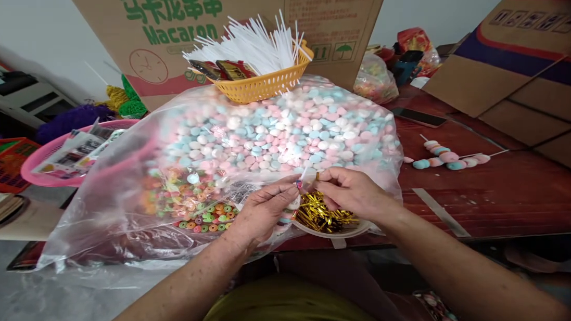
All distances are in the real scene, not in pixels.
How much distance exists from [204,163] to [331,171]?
0.253 metres

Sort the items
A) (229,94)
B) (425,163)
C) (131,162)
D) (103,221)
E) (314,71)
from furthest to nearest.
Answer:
1. (314,71)
2. (425,163)
3. (229,94)
4. (131,162)
5. (103,221)

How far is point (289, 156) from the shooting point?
406 millimetres

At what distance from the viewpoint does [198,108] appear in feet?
1.261

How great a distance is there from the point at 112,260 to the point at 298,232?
0.338 meters

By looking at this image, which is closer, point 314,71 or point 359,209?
point 359,209

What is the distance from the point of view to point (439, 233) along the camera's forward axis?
19.2cm

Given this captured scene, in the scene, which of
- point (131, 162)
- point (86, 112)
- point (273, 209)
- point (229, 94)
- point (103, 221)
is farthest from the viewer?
point (86, 112)

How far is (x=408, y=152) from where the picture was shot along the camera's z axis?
1.696ft

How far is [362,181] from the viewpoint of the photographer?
0.716ft

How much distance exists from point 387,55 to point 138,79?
105.7 cm

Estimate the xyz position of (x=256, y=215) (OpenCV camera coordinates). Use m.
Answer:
(-0.036, 0.088, 0.187)

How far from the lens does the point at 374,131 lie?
16.49 inches

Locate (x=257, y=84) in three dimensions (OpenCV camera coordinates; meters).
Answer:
(-0.058, -0.197, 0.337)

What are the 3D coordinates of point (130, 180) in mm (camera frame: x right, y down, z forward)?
(-319, 53, 289)

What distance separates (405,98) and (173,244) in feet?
3.436

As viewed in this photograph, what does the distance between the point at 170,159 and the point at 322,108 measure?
38.1cm

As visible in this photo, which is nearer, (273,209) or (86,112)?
(273,209)

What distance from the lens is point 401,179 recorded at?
43.7 centimetres

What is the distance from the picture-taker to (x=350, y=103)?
443 mm

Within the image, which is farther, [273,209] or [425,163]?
[425,163]

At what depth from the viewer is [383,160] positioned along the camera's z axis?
36.8cm

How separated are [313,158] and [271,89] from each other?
0.738 ft
